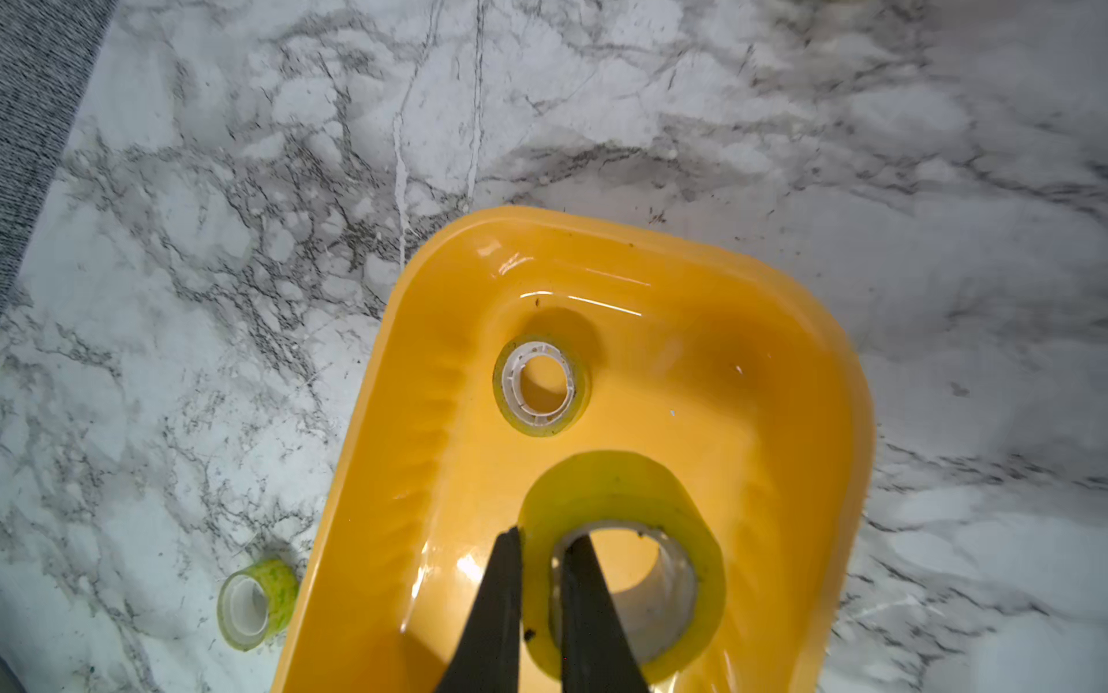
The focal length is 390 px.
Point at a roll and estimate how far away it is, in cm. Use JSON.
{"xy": [255, 604], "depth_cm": 23.4}
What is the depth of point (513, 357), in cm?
18.6
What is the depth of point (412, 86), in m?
0.249
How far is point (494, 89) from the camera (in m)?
0.231
